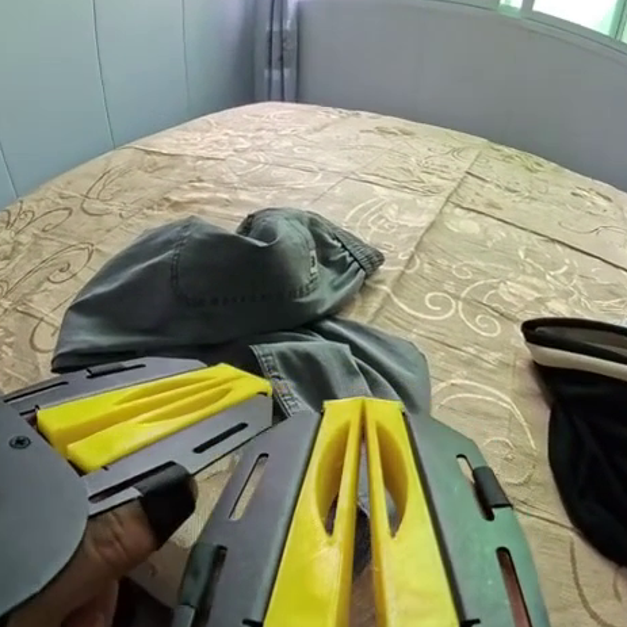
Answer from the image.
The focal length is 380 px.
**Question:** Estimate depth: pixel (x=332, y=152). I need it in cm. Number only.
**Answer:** 131

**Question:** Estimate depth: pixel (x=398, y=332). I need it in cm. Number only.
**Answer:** 59

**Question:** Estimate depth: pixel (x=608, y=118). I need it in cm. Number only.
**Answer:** 184

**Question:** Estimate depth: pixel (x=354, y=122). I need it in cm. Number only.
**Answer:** 171

